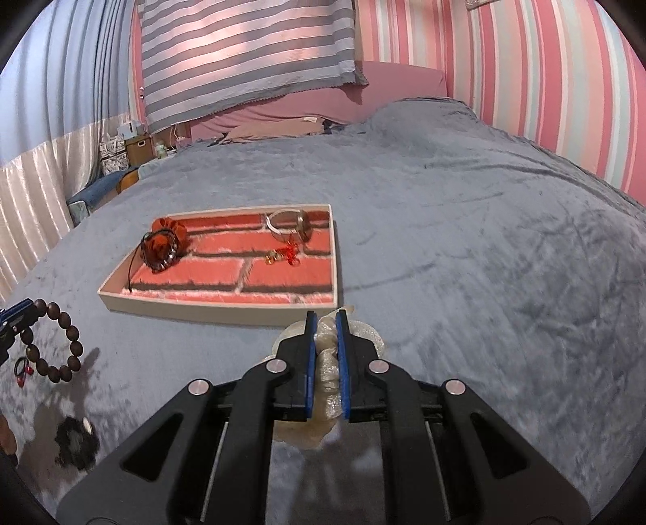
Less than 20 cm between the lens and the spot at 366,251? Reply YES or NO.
NO
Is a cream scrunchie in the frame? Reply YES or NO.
YES
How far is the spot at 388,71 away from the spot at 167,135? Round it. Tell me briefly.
roughly 184 cm
